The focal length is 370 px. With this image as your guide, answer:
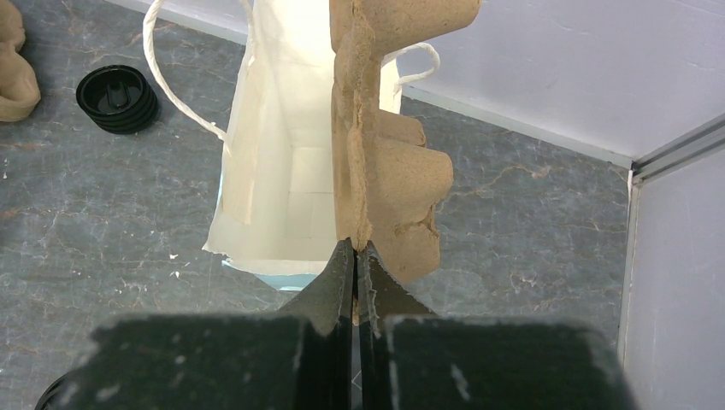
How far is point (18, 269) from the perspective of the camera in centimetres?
47.4

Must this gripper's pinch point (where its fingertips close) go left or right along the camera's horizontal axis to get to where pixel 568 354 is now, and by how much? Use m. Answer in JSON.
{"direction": "right", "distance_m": 0.019}

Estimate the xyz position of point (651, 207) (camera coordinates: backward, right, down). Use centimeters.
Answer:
(-55.6, 44.3, 0.3)

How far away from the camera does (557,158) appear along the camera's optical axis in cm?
57.4

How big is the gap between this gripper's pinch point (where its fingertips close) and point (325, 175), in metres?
0.376

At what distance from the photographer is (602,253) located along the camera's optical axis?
1.741 ft

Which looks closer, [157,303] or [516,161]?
[157,303]

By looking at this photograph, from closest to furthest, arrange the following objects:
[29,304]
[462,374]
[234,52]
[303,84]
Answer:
[462,374], [303,84], [29,304], [234,52]

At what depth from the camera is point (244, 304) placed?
18.83 inches

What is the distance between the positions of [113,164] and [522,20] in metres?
0.581

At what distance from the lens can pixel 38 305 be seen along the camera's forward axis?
462 mm

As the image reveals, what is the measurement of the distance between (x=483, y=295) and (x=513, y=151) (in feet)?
0.754

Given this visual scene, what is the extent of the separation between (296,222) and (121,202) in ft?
0.807

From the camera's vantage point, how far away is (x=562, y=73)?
1.614 ft

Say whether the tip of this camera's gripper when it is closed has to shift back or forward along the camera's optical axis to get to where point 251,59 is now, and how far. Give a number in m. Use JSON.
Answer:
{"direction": "forward", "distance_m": 0.127}

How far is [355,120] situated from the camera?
0.127 meters

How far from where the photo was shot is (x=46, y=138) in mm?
531

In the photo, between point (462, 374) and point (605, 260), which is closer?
point (462, 374)

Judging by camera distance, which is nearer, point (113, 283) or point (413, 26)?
point (413, 26)

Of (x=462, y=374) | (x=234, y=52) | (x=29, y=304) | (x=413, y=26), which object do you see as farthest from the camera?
(x=234, y=52)

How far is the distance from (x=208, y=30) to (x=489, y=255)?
571mm

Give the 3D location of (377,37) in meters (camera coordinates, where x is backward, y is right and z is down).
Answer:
(-0.120, 0.005, -0.055)

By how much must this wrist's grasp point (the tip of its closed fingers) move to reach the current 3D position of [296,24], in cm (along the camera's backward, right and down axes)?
(-16.8, -5.4, -17.4)

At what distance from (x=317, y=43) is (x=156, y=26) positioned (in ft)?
1.392

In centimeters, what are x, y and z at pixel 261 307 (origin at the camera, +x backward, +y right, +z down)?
(-48.1, -13.0, 13.3)

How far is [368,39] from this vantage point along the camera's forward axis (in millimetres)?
117

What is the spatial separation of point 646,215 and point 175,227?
69.0 centimetres
